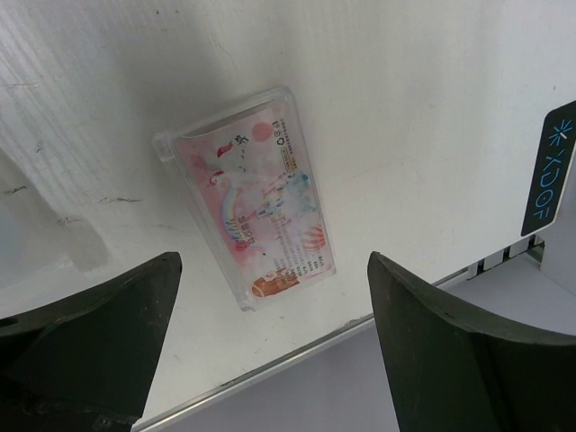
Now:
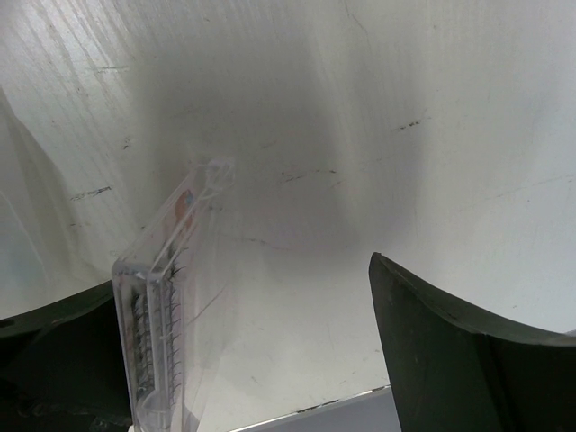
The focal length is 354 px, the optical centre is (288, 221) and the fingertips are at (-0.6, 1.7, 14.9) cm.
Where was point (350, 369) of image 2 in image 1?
[262, 337]
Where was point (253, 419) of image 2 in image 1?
[179, 399]
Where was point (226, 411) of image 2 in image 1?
[154, 394]
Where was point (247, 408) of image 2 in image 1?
[172, 387]
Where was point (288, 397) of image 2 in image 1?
[210, 371]
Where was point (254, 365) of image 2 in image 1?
[175, 344]
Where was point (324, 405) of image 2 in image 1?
[247, 377]
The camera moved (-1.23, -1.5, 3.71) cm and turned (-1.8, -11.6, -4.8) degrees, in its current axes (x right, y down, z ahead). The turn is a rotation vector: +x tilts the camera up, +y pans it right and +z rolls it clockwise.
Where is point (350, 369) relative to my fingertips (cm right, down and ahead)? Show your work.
In image 1: (262, 337)
Lens distortion: small
With the camera's turn undone = (262, 337) rotated by (1.8, 11.6, 4.8) degrees = (325, 326)
Disparity in y = 326 - 369 = -43 px
Pixels from centre = 326 - 221 = 105 px
Depth = (focal length × move down - pixels from centre × move ahead) / disparity = (354 × (-1.5) - 105 × 3.71) / (-43) = (-531 - 389.55) / (-43) = -920.55 / (-43) = 21.4 cm
Right of the camera = (x - centre x) × depth / focal length = (350 - 288) × 21.4 / 354 = 3.7 cm
Down from the camera = (y - centre y) × depth / focal length = (369 - 221) × 21.4 / 354 = 8.9 cm
From the fingertips = (right, down, depth) - fingertips = (3.7, 8.9, 21.4) - (-0.6, 1.7, 14.9) = (4.3, 7.2, 6.5) cm
If I closed now, would that point be between the fingertips? no
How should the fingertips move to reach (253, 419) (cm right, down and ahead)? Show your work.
In image 1: (179, 399)
Lens distortion: small
With the camera's turn undone = (179, 399) rotated by (1.8, 11.6, 4.8) degrees = (242, 372)
Disparity in y = 372 - 419 = -47 px
Pixels from centre = 372 - 221 = 151 px
Depth = (focal length × move down - pixels from centre × move ahead) / disparity = (354 × (-1.5) - 151 × 3.71) / (-47) = (-531 - 560.21) / (-47) = -1091.21 / (-47) = 23.2 cm
Right of the camera ≈ -2.3 cm
Down from the camera ≈ 13.2 cm
From the fingertips = (right, down, depth) - fingertips = (-2.3, 13.2, 23.2) - (-0.6, 1.7, 14.9) = (-1.7, 11.5, 8.3) cm
If I closed now, would that point be between the fingertips? no
